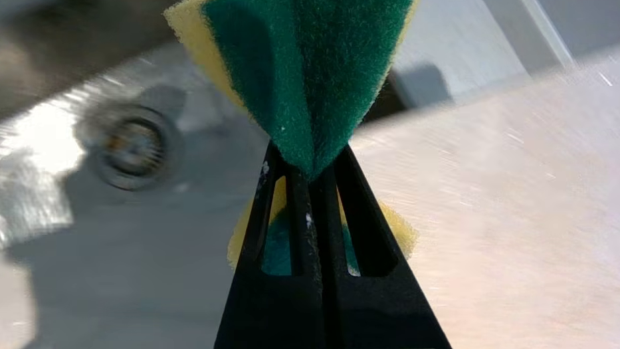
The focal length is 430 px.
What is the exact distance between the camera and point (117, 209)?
0.57m

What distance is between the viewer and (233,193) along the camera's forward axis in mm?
609

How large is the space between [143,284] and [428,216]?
0.37 m

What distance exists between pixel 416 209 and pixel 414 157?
58mm

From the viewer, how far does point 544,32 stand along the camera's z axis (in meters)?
0.56

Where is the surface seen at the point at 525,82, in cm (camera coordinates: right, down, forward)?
(26.6, -11.5, 56.3)

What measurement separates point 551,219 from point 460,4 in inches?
11.18

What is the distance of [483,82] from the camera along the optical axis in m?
0.55

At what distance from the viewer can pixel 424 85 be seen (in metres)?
0.53

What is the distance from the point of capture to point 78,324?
1.712 feet

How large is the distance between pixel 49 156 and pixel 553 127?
651mm

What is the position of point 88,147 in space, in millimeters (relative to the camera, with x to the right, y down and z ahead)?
(-304, -37, 571)

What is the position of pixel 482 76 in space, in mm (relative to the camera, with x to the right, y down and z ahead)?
(210, -120, 550)

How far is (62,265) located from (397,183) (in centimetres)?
42.9

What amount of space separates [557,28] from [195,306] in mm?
578

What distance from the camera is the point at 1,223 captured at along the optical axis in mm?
515

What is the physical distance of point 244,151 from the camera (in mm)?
610

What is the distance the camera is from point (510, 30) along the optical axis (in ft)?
1.83
